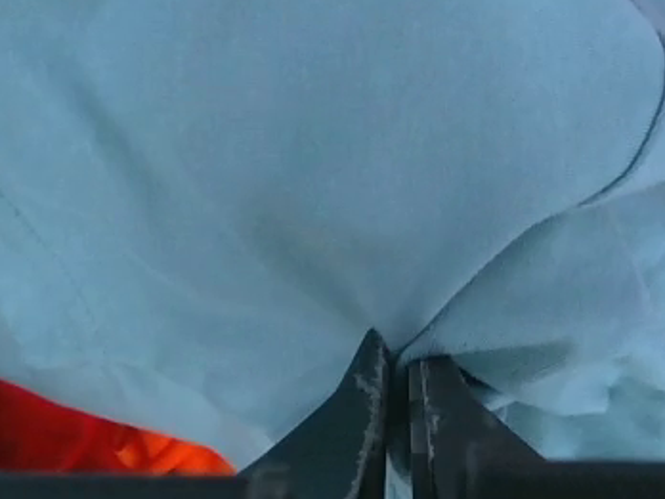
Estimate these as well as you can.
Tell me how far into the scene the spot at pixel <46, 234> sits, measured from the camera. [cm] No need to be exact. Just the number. 17
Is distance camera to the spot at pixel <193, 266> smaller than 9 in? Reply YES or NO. YES
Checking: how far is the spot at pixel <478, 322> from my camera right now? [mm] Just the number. 143
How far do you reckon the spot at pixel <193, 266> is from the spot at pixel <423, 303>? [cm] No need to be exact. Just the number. 5
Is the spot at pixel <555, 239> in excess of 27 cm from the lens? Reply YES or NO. NO
